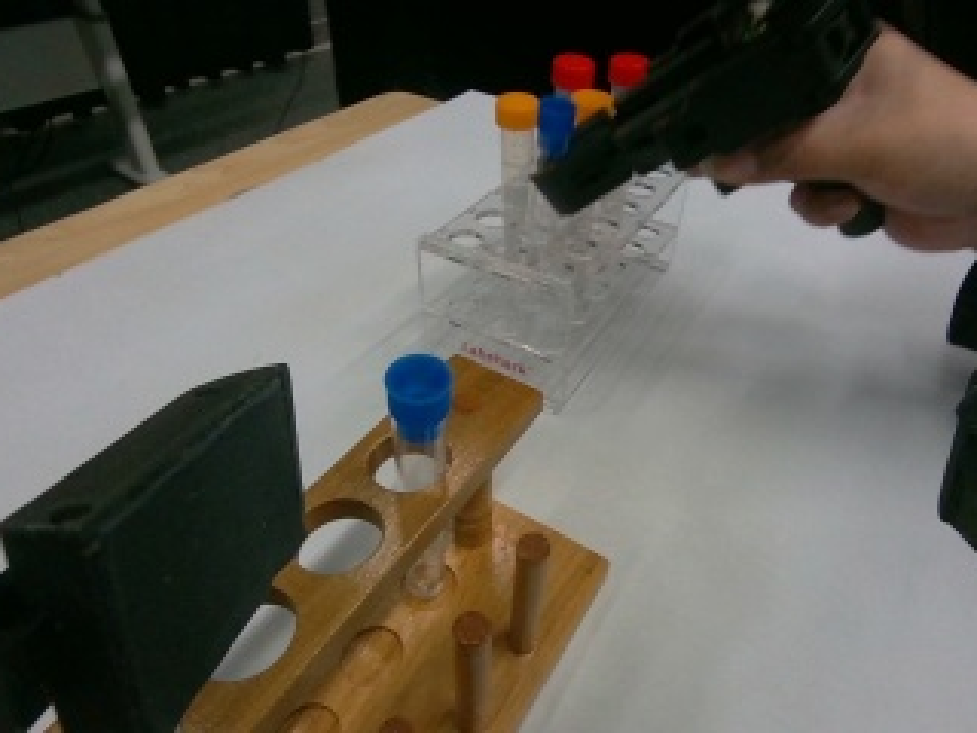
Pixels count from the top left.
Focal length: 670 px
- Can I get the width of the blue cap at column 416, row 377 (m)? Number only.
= 0.015
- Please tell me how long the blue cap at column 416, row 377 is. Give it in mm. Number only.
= 21
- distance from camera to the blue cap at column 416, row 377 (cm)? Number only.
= 16.5
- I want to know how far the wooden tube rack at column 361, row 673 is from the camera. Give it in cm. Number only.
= 21.1
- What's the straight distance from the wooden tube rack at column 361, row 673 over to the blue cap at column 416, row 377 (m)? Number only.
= 0.110
